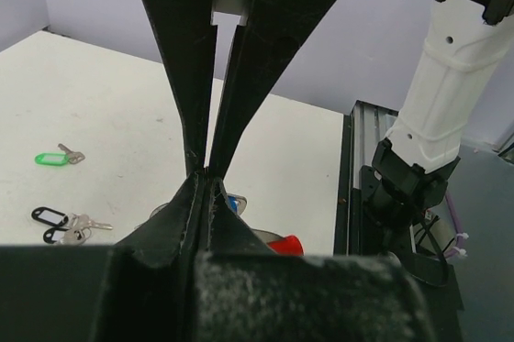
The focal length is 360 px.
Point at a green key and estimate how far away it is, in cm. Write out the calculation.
Position in the image: (43, 159)
Opposite edges: (35, 159), (68, 159)
Apparent span = 68 − 35 = 33 px
Physical span ≈ 4.7 cm
Distance from the camera = focal length × physical span / apparent span = 360 × 4.7 / 33 = 51.3 cm
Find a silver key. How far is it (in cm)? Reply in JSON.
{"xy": [76, 157], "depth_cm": 54.1}
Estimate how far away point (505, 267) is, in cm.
49.2
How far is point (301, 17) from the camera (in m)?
0.097
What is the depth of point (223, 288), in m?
0.031
